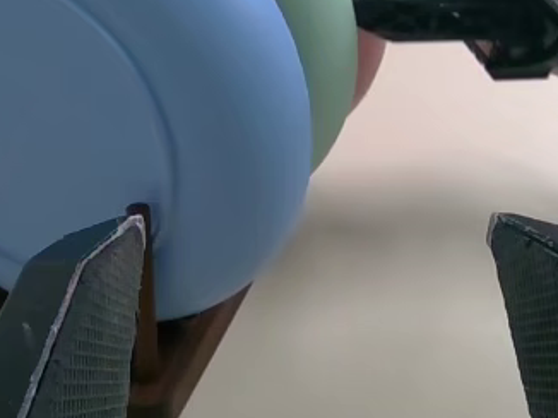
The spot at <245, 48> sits 8 in from the camera.
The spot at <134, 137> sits 8 in from the camera.
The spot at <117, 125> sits 8 in from the camera.
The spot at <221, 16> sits 7 in from the camera.
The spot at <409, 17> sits 11 in from the camera.
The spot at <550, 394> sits 3 in from the camera.
